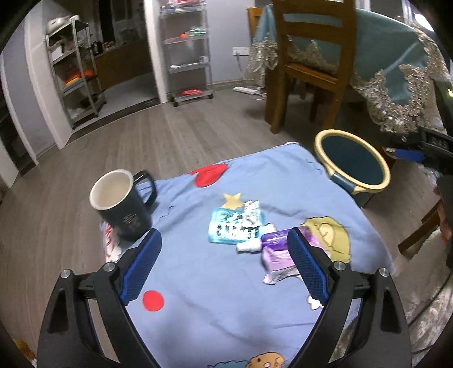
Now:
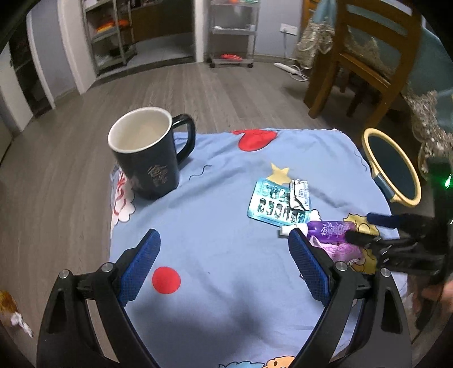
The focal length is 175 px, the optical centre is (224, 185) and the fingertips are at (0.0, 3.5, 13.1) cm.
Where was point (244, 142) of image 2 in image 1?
[199, 180]
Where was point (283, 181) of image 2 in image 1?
[236, 205]
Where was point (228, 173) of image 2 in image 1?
[188, 210]
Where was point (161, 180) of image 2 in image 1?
[135, 225]
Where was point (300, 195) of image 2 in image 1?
[251, 214]
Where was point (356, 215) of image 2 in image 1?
[314, 218]
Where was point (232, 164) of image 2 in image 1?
[191, 201]
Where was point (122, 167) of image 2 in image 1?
[106, 220]
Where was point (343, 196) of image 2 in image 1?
[296, 205]
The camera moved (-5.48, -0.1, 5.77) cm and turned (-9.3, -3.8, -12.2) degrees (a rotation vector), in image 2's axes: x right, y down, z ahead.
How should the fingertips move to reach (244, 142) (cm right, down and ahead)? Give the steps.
In image 1: (199, 180)
Lens distortion: small
Without the rotation = (199, 180) rotated by (9.3, 3.8, 12.2) degrees = (215, 147)
Shift in x = 215 − 244 = -29 px
Pixels from centre = 215 − 224 = -9 px
Depth = (focal length × move right − pixels from centre × move ahead) / shift = (175 × (-5.48) − (-9) × 5.77) / (-29) = (-959 − (-51.93)) / (-29) = -907.07 / (-29) = 31.3 cm
Right of the camera = (x − centre x) × depth / focal length = (244 − 224) × 31.3 / 175 = 3.6 cm
Down from the camera = (y − centre y) × depth / focal length = (142 − 185) × 31.3 / 175 = -7.7 cm
From the fingertips = (right, down, depth) − fingertips = (3.6, -7.7, 31.3) − (0.0, 3.5, 13.1) = (3.6, -11.2, 18.2) cm
Between the fingers? no
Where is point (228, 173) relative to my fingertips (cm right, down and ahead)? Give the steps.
In image 1: (188, 210)
Lens distortion: small
Without the rotation = (188, 210) rotated by (9.3, 3.8, 12.2) degrees = (199, 175)
Shift in x = 199 − 228 = -29 px
Pixels from centre = 199 − 224 = -25 px
Depth = (focal length × move right − pixels from centre × move ahead) / shift = (175 × (-5.48) − (-25) × 5.77) / (-29) = (-959 − (-144.25)) / (-29) = -814.75 / (-29) = 28.1 cm
Right of the camera = (x − centre x) × depth / focal length = (228 − 224) × 28.1 / 175 = 0.6 cm
Down from the camera = (y − centre y) × depth / focal length = (173 − 185) × 28.1 / 175 = -1.9 cm
From the fingertips = (right, down, depth) − fingertips = (0.6, -1.9, 28.1) − (0.0, 3.5, 13.1) = (0.6, -5.4, 15.0) cm
Between the fingers? no
